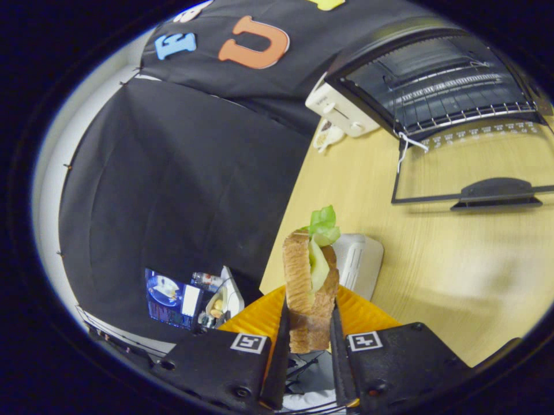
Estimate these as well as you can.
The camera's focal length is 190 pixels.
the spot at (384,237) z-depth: 0.24 metres.
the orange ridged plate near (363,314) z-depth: 0.08 metres.
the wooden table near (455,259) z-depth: 0.13 metres.
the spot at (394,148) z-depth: 0.27 metres.
